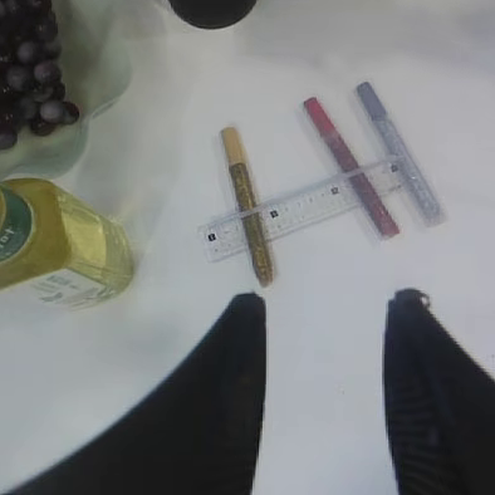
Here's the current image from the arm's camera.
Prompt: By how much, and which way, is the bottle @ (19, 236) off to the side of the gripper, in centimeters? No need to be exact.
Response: About 16 cm to the left.

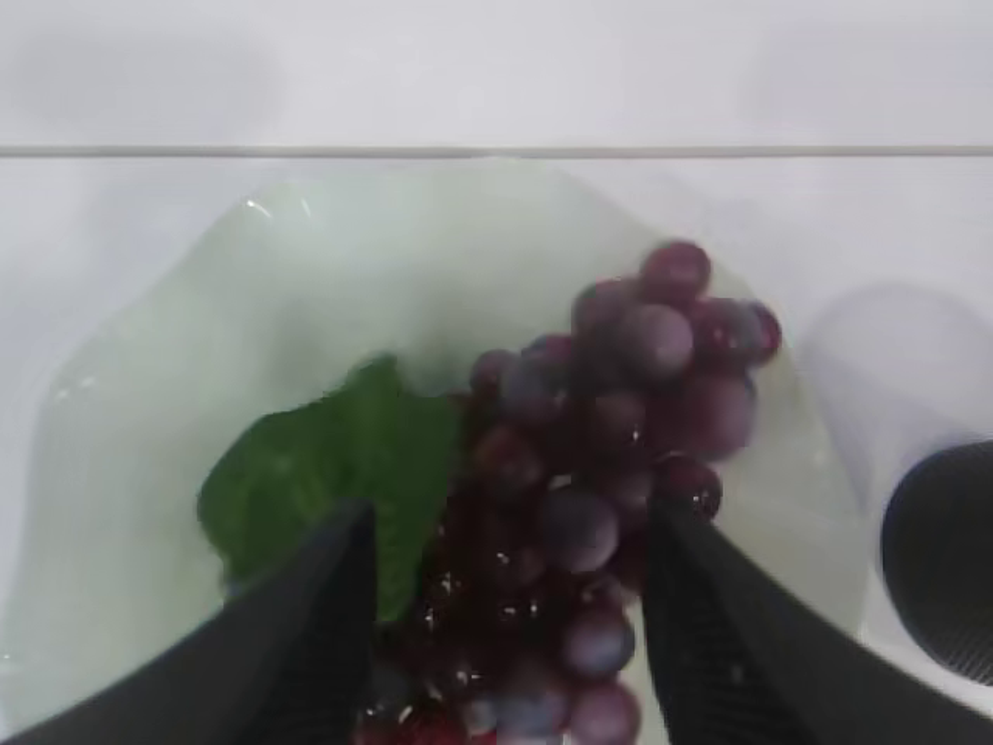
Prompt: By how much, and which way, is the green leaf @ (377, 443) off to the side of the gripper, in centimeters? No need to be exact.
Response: About 3 cm to the left.

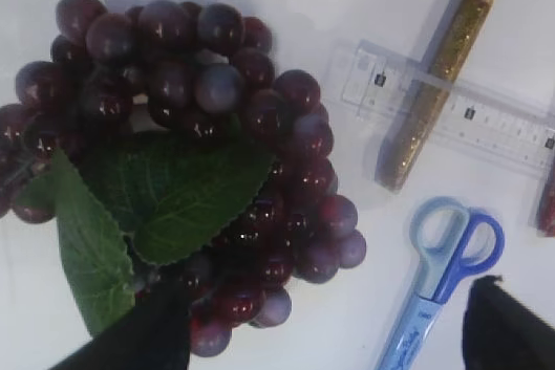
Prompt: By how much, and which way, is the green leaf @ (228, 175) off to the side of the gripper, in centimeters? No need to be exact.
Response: About 4 cm to the left.

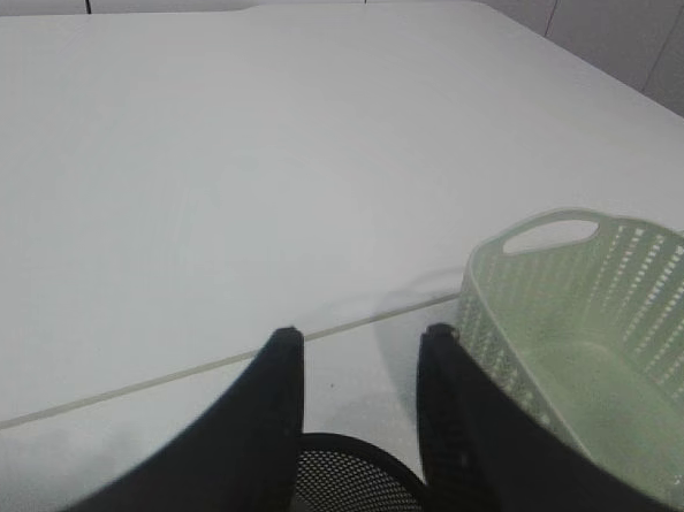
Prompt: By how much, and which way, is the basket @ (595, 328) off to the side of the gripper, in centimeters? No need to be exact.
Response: About 15 cm to the right.

